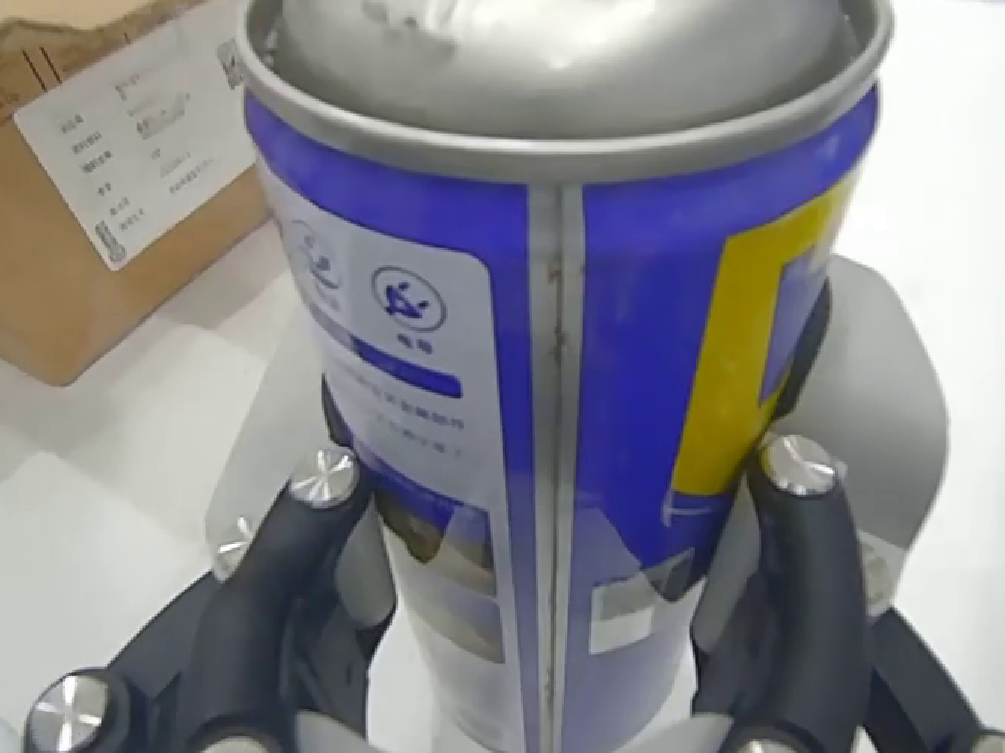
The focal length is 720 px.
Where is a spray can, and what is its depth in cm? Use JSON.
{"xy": [564, 103], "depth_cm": 5.5}
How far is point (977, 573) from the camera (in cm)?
20.3
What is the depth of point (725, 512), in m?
0.093
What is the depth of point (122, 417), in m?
0.272
